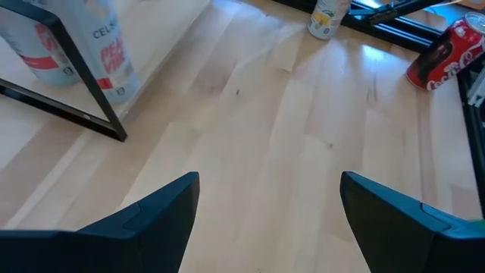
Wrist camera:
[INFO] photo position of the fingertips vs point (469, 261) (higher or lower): higher
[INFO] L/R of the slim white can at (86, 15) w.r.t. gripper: left
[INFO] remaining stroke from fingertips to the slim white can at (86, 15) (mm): 120
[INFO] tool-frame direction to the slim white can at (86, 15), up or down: up
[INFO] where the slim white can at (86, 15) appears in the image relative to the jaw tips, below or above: above
